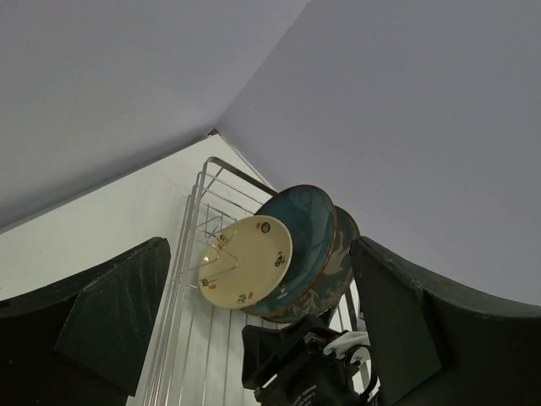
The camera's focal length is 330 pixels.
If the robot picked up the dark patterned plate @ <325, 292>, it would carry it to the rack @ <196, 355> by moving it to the left in the frame.
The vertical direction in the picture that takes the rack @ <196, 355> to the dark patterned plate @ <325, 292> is up.
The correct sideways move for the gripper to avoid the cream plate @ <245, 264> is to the right.
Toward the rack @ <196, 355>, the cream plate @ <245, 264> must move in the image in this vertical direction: down.
